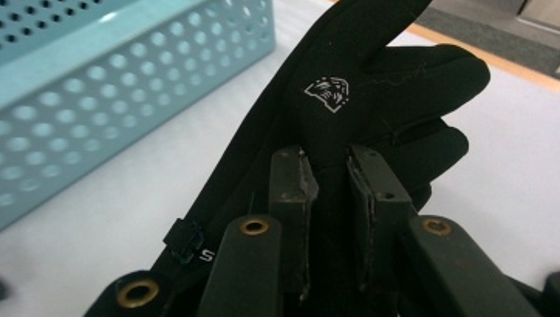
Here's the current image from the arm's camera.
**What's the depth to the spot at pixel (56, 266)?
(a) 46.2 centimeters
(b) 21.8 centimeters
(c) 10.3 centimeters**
b

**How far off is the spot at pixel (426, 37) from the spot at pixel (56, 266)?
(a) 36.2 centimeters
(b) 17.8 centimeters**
a

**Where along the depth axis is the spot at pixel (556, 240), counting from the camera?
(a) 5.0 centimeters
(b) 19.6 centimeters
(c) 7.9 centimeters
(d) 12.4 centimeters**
b

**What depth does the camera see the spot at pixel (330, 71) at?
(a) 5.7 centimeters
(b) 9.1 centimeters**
b

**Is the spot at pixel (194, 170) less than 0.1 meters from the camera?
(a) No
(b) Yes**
a

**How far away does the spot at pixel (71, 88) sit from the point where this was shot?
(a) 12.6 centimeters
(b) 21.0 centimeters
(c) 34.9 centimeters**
b

